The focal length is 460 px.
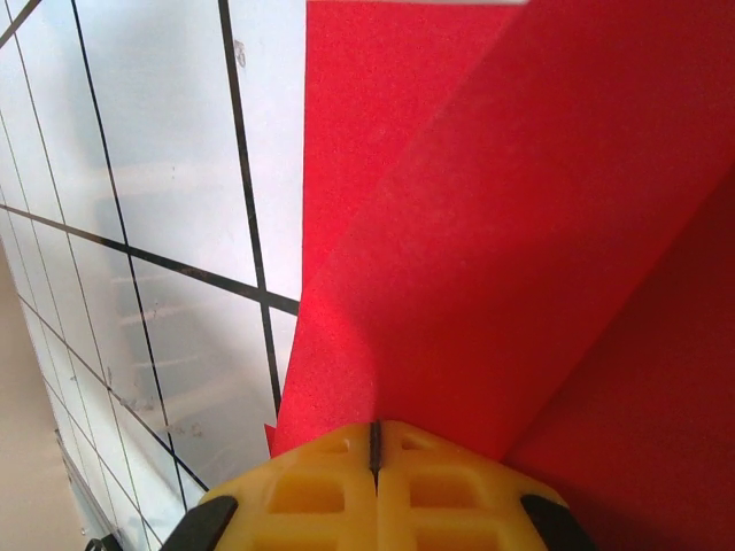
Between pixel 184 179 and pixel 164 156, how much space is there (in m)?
0.013

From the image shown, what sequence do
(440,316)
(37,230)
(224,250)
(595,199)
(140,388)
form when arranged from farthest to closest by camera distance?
(37,230), (140,388), (224,250), (440,316), (595,199)

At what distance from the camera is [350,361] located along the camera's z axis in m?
0.094

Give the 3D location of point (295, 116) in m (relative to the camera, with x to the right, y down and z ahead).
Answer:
(-0.014, -0.032, 0.089)

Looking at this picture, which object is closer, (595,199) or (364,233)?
(595,199)

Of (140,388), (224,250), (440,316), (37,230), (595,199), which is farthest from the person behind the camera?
(37,230)

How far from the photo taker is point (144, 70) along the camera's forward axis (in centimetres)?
13.1

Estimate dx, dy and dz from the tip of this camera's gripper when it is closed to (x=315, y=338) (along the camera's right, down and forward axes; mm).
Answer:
(-14, -22, 8)

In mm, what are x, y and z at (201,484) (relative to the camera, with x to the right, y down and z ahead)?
(-72, 89, 195)

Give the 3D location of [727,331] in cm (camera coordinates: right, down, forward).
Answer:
(3.9, 0.6, 4.9)

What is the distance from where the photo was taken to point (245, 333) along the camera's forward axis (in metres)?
0.128

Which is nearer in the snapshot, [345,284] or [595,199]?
[595,199]

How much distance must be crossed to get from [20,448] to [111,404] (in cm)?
40.4

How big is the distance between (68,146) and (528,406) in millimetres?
229

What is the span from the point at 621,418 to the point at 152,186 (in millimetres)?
147

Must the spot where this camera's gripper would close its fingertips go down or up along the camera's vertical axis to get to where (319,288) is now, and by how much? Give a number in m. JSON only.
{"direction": "up", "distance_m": 0.033}

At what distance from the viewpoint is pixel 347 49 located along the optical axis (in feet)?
0.244

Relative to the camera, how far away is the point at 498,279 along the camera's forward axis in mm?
66

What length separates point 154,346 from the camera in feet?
0.629

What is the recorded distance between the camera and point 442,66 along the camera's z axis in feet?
0.209

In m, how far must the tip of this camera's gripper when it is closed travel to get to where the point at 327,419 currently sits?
0.017

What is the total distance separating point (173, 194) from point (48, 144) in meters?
0.148

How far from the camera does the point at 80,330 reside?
29.5 centimetres

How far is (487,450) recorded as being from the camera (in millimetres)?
74

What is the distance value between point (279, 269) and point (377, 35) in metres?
0.056

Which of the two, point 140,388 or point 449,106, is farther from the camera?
point 140,388

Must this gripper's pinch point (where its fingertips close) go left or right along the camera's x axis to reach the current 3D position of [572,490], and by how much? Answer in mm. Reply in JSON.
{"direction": "right", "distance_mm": 28}
